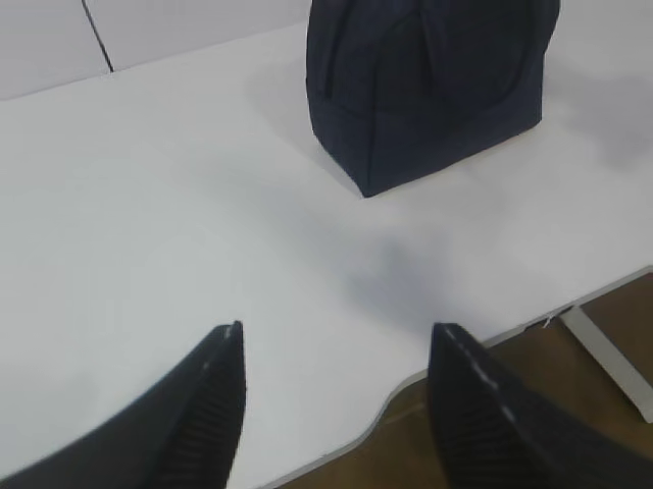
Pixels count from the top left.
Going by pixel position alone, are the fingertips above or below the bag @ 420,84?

below

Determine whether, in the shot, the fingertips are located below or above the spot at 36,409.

above

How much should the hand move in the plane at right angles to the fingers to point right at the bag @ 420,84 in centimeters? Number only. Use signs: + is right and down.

(7.7, -3.3)

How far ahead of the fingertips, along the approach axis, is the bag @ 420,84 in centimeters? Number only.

34.9

